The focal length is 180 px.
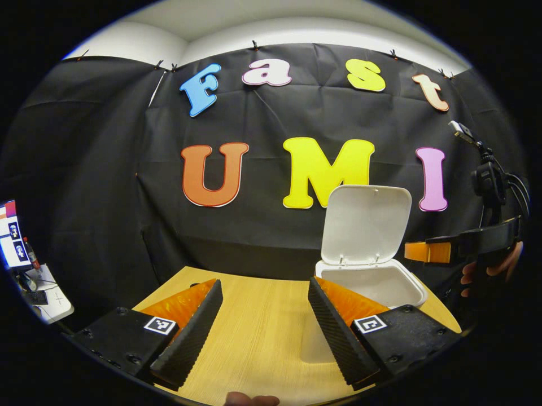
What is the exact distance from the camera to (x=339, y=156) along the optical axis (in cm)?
57.3

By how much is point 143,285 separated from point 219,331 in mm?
516

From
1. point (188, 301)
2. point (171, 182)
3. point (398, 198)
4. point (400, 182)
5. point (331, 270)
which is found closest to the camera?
point (188, 301)

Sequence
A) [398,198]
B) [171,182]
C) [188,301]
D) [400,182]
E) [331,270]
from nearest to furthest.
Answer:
[188,301]
[398,198]
[331,270]
[400,182]
[171,182]

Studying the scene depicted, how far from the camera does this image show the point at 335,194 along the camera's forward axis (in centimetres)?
29.2

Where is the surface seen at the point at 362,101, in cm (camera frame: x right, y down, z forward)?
(36.2, -45.7, 53.4)

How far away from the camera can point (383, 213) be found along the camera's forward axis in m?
0.289

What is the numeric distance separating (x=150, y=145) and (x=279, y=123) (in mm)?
540

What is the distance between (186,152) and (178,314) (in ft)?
2.260

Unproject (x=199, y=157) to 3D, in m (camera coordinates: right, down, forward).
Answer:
(-0.275, -0.201, 0.627)

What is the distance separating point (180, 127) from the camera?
62.2 centimetres

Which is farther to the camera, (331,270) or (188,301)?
(331,270)

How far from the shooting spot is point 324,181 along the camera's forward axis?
1.946ft

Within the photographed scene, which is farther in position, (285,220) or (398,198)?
(285,220)

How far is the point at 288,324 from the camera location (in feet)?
1.295

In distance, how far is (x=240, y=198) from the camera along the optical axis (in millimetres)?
631

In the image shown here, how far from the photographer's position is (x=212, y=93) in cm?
60.2

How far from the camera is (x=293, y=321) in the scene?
40.6 cm

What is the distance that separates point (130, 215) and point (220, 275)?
18.35 inches

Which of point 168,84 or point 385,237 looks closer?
point 385,237

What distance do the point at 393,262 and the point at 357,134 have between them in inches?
19.71

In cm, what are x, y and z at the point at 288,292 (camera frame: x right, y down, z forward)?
(6.1, 35.9, 55.4)

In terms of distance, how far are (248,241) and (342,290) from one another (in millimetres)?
550
